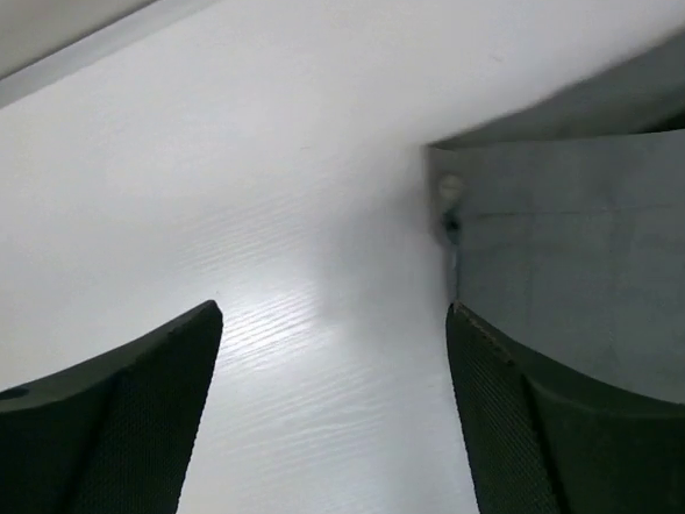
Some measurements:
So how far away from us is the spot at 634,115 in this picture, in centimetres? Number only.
26.3

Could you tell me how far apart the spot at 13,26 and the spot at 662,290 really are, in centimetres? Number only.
40.6

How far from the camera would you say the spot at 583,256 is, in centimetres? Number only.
26.1

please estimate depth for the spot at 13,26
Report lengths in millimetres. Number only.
274

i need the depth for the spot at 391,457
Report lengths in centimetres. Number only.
29.0

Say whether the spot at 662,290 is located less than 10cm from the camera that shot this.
No

